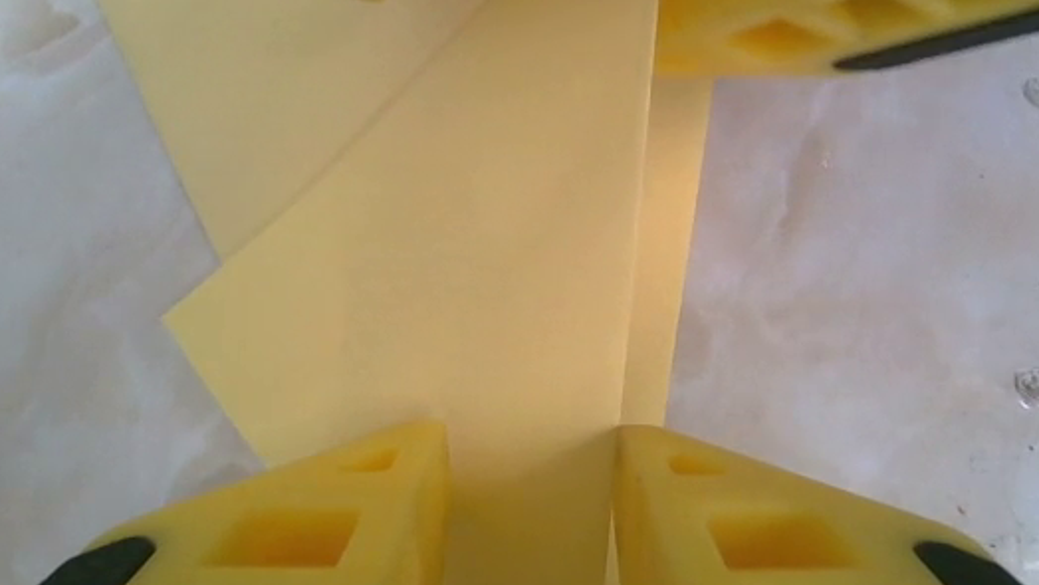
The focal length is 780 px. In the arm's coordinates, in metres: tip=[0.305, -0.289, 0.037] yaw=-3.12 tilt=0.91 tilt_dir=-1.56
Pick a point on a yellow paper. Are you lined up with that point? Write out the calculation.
Yellow paper: at (445, 280)
Where the gripper would land if it went straight down: (531, 476)
Offset right in the picture ≈ -0.014 m
Offset up in the picture ≈ 0.030 m
Picture right, in the arm's axes = (cos(yaw), sin(yaw)) = (cos(-3.12), sin(-3.12)) = (-1.000, -0.022)
Picture up, in the arm's axes = (-sin(yaw), cos(yaw)) = (0.022, -1.000)
Move = offset right · picture right + offset up · picture up = -0.014 · (-1.000, -0.022) + 0.030 · (0.022, -1.000) = (0.015, -0.030) m
Goal = tip + move = (0.305, -0.289) + (0.015, -0.030) = (0.320, -0.319) m
Length of the move = √(0.015² + (-0.030)²) = 0.034 m
Lined up (within 0.02 m)? 0.034 ≥ 0.02, so no
